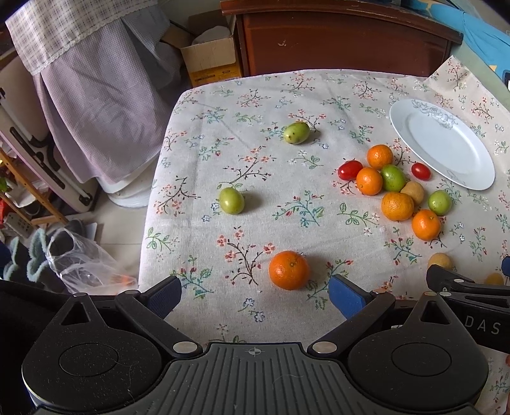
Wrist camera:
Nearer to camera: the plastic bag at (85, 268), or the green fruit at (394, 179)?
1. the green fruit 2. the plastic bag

1

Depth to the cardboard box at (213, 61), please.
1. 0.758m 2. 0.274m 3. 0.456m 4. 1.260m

3

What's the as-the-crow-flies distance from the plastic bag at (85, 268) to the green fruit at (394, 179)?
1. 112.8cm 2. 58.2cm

2

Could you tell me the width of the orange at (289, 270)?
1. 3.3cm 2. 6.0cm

1

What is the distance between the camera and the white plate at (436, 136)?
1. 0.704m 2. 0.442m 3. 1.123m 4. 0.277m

4

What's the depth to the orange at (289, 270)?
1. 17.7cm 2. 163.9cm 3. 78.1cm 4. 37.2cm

1

